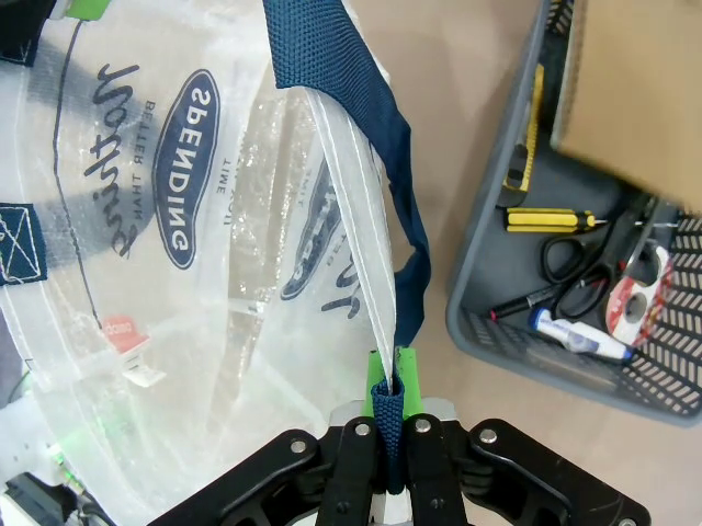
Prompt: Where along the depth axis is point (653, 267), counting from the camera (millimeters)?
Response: 291 mm.

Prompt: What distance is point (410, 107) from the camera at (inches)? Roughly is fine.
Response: 13 in.

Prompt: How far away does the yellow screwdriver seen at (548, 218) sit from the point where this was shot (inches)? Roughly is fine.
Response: 12 in.

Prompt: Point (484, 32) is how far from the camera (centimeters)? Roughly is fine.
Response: 31 cm.

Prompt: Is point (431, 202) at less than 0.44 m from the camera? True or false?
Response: True.

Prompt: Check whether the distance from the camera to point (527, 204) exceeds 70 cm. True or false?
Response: False.

